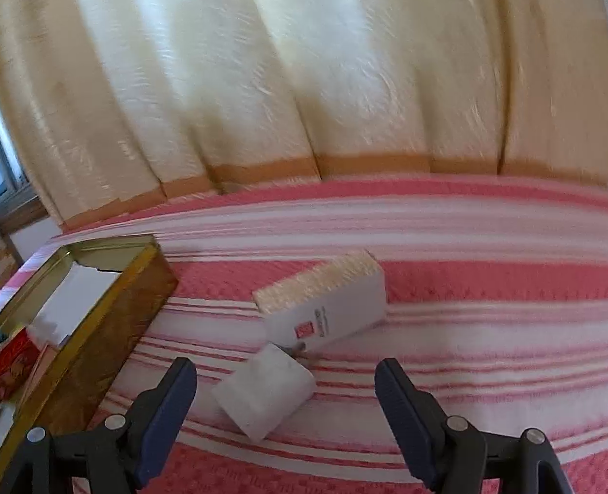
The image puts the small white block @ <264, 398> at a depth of 12.6 cm.
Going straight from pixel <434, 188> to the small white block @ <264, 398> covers 29.3 cm.
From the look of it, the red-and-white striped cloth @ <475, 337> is 15.1 cm from the camera.
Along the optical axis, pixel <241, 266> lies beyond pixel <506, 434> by 16.1 cm.
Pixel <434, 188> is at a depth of 31.9 cm.
